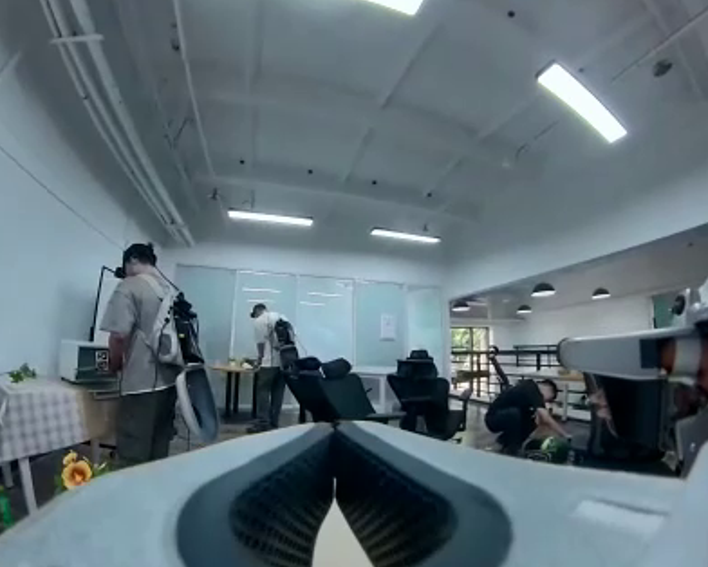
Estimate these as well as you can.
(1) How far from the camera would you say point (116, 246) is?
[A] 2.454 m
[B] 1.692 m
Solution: A
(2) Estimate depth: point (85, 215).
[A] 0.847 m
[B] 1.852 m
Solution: B
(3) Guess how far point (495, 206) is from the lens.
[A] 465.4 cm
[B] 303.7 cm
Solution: A
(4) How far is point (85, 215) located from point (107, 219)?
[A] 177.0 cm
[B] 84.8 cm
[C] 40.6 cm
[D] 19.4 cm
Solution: C
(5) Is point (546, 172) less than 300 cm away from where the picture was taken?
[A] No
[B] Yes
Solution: A
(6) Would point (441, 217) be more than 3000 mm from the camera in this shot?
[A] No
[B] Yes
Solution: B
